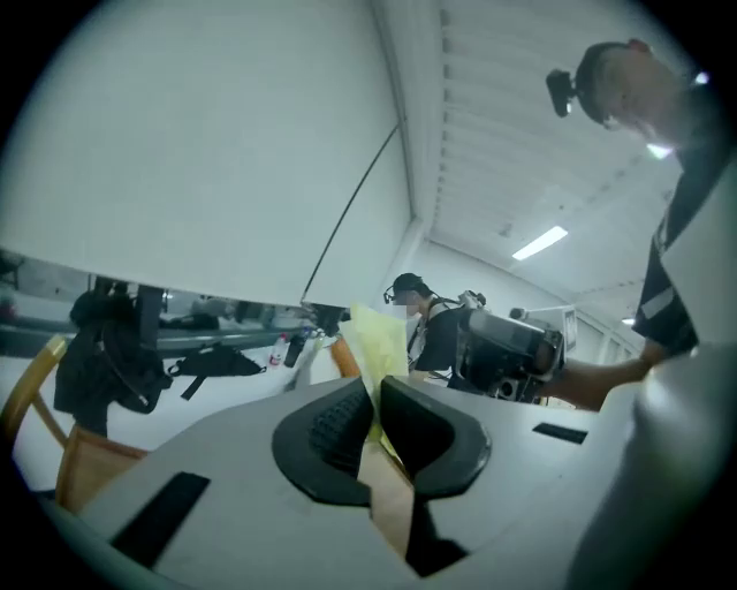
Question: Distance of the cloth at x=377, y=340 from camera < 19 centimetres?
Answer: yes

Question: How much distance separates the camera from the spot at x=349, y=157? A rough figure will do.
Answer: 94 centimetres

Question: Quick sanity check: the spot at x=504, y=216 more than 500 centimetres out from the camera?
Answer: no

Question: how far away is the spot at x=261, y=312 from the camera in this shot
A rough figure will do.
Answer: 141 centimetres

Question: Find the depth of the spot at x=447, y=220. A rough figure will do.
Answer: 308 centimetres

